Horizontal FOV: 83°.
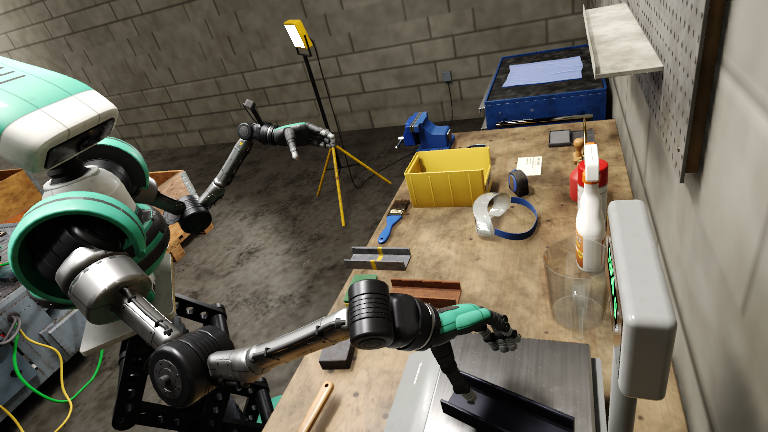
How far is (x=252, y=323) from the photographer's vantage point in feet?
8.088

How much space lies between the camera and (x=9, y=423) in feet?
7.362

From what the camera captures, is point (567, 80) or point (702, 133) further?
point (567, 80)

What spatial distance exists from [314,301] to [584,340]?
1.873 m

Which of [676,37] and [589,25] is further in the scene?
[589,25]

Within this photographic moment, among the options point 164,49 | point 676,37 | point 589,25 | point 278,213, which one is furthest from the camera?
point 164,49

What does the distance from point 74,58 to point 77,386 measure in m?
4.887

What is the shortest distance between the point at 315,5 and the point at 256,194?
6.252 ft

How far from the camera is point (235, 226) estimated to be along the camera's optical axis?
3.518 m

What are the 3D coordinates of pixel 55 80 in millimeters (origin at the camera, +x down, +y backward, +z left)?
(-257, -823, 624)

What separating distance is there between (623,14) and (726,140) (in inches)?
25.89

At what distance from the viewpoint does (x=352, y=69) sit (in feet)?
14.468

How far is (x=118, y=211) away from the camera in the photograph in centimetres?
73.9

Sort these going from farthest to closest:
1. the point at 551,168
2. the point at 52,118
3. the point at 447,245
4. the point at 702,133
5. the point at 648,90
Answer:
the point at 551,168, the point at 447,245, the point at 648,90, the point at 52,118, the point at 702,133

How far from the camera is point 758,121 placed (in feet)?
1.337

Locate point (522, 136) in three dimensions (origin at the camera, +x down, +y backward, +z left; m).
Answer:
(-0.297, -1.618, -0.517)

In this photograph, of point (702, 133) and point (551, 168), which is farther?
point (551, 168)

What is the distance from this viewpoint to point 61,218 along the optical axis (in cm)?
75.1

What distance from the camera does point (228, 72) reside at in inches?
193.19

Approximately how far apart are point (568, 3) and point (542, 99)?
7.622 ft

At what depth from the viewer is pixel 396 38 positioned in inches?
161.13

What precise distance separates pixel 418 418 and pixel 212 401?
2.140ft

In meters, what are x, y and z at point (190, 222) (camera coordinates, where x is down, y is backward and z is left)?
(0.020, -1.310, 0.585)
